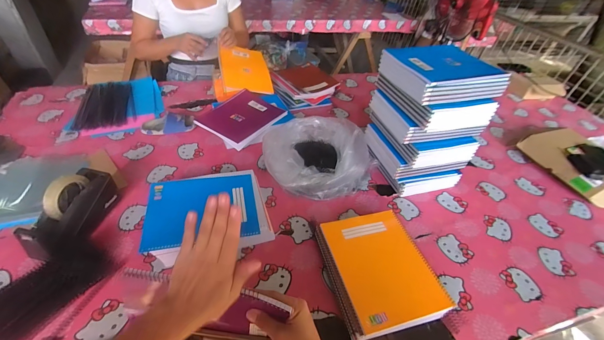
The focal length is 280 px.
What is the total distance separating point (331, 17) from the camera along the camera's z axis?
2343mm

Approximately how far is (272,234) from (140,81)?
3.103ft

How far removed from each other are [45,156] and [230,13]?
954mm

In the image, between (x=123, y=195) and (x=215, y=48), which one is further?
(x=215, y=48)

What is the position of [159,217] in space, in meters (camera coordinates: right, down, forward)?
(-0.336, 0.112, 0.665)

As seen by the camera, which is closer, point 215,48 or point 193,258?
point 193,258

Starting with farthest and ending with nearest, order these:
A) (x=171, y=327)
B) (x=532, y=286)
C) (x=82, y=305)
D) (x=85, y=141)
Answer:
1. (x=85, y=141)
2. (x=532, y=286)
3. (x=82, y=305)
4. (x=171, y=327)

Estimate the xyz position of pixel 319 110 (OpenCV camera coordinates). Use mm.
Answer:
(74, -252, 1188)

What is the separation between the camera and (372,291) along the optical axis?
2.032 feet

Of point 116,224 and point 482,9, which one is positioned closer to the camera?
point 116,224

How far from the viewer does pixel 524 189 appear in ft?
3.12

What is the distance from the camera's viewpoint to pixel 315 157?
0.82 m

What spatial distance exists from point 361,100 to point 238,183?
780 mm

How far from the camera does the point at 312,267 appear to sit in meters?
0.66

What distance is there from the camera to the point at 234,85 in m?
1.10

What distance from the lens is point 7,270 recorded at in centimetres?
60.2

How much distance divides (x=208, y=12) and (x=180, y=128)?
0.57 m

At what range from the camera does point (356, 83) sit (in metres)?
1.42

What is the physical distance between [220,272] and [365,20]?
2592 millimetres

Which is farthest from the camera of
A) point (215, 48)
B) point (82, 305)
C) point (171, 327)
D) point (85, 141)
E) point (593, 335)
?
point (593, 335)

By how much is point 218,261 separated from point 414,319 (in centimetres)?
43.3

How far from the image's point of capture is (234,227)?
37.3 centimetres

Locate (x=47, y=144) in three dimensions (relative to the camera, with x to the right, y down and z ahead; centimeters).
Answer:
(-81.5, -8.3, 90.4)
